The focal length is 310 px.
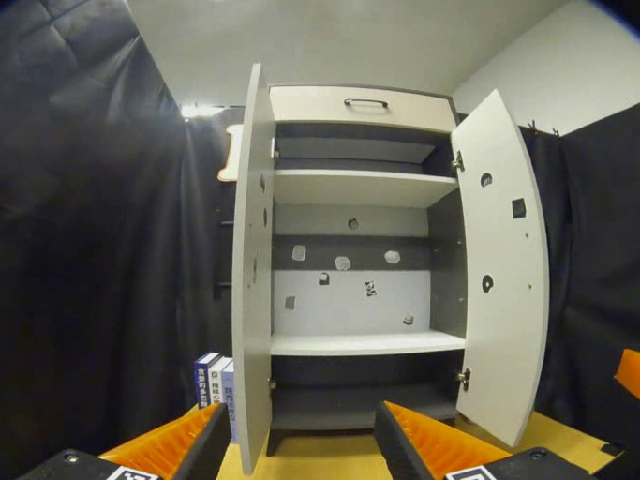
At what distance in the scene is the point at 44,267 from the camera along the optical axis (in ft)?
1.694

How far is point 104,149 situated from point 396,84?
6.128 feet

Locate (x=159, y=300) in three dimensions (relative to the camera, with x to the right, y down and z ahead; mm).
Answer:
(-562, 228, 923)

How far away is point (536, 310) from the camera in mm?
355

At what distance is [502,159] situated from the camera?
0.442 m

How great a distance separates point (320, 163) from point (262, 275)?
0.474 meters

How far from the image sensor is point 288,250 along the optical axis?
2.703 ft

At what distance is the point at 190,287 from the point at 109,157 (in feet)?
1.941

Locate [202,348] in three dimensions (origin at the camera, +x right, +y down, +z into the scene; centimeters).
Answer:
(-41.8, 43.1, 94.4)

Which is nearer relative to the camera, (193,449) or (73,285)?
(193,449)

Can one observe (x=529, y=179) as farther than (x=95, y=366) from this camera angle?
No

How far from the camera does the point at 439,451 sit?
8.4 centimetres

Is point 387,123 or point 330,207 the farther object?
point 330,207

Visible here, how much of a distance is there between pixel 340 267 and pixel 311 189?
0.860 ft

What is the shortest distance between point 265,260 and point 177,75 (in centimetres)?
162.9

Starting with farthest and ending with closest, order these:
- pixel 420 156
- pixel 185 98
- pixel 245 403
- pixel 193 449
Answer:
pixel 185 98, pixel 420 156, pixel 245 403, pixel 193 449

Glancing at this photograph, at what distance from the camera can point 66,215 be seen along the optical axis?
595 millimetres

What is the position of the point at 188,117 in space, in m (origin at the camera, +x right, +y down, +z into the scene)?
(-0.548, -0.619, 1.112)

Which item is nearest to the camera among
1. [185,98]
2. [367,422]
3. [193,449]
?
[193,449]

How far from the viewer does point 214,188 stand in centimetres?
104.0

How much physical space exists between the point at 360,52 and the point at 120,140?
1.570 m

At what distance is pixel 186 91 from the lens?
4.493 ft

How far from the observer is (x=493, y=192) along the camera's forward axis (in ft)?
1.585
